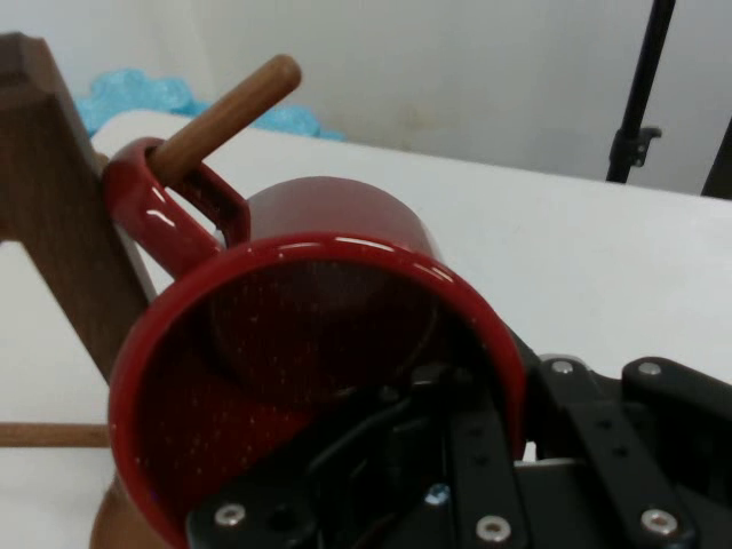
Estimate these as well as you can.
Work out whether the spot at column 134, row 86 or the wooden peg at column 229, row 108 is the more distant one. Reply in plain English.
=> I'd go with the spot at column 134, row 86.
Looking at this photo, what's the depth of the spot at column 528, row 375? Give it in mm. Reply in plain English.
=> Depth: 155 mm.
